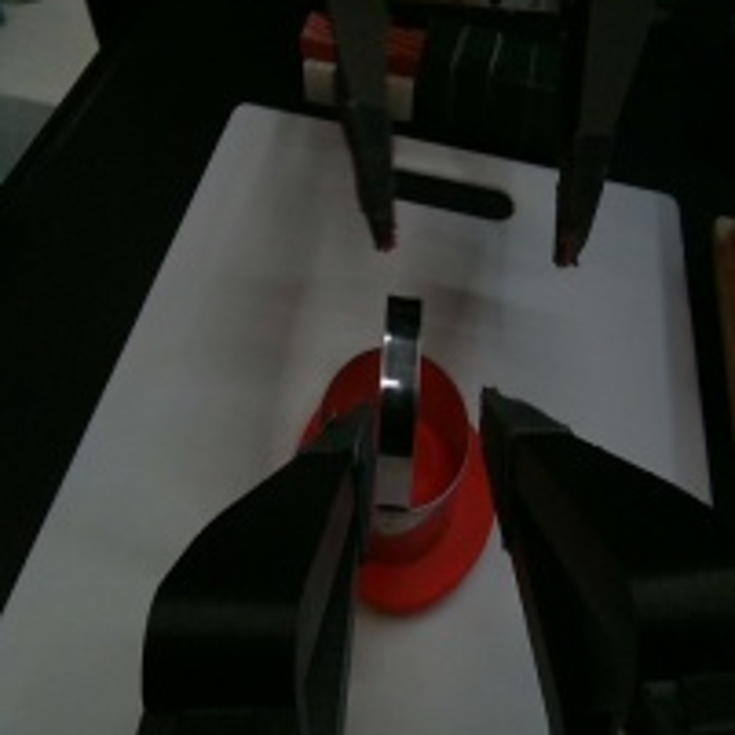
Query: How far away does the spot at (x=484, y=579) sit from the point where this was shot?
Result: 23.2cm
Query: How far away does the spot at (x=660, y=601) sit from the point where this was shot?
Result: 6.9cm
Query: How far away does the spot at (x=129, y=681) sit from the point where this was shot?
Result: 21.5cm
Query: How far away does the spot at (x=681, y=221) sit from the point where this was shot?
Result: 34.7cm
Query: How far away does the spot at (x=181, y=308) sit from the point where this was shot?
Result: 31.0cm
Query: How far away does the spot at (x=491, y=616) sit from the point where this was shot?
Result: 22.4cm
